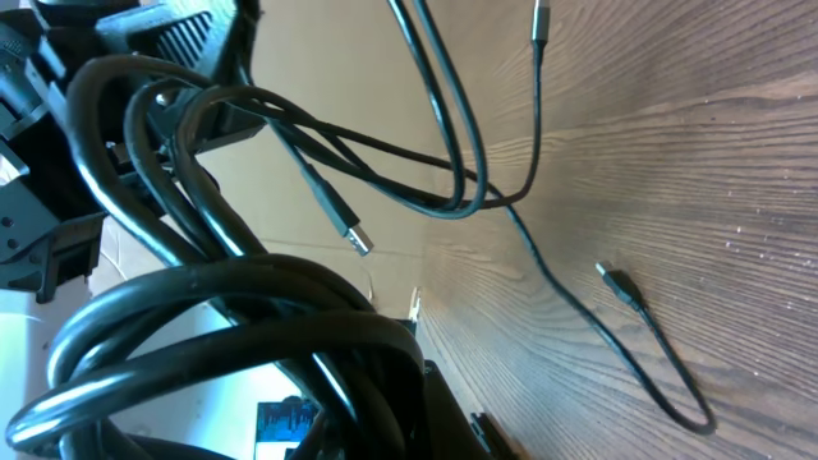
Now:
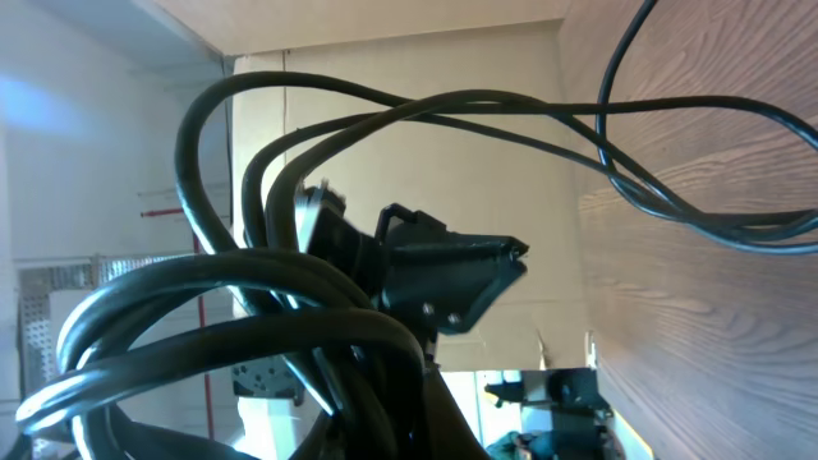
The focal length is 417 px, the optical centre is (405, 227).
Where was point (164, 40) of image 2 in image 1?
out of view
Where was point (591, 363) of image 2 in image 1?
[413, 316]
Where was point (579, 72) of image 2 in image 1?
[466, 27]
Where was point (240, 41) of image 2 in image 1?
out of view
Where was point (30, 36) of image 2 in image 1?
out of view
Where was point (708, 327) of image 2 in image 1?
[517, 293]
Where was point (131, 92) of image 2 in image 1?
out of view
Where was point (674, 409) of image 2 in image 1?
[472, 363]
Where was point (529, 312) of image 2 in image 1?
[367, 260]
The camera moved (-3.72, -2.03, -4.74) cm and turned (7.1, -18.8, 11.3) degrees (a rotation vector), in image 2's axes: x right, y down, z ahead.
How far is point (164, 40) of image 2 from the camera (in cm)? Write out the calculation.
Same point in image 1: out of view, so can't triangulate
Estimated depth ≈ 330.1 cm
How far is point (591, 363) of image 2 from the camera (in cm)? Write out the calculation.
Same point in image 1: (413, 316)
Lens distortion: small
Without the rotation = (413, 316) rotated by (-7.1, 18.8, -11.3) degrees = (584, 362)
Disparity in x = 584 - 591 = -7 px, too small to triangulate
Estimated depth ≈ 89.6 cm
